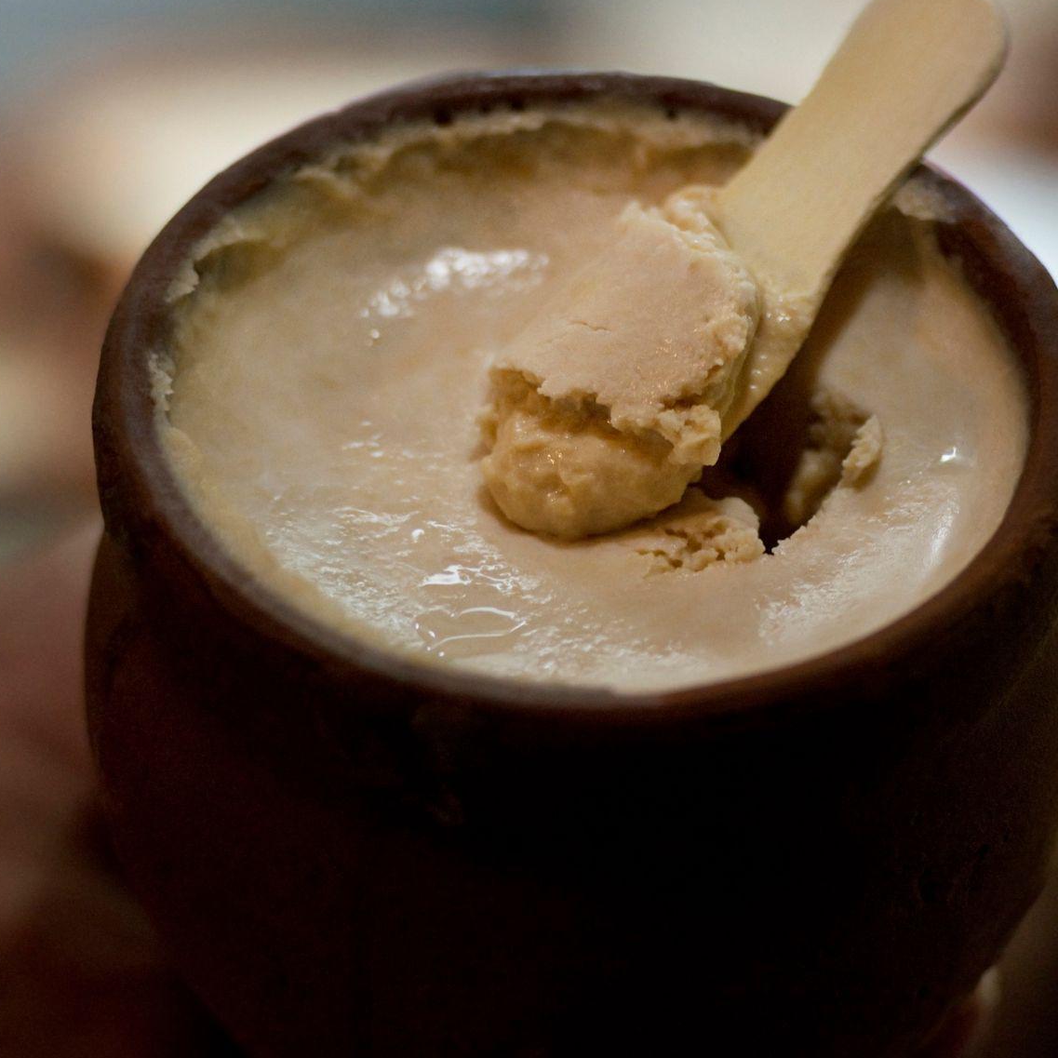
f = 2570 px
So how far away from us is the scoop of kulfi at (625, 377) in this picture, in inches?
~7.6 inches
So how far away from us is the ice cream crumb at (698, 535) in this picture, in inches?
~7.6 inches
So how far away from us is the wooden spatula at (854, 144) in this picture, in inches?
~8.0 inches
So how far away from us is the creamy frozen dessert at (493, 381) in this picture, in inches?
~7.8 inches
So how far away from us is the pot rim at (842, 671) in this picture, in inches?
~6.7 inches
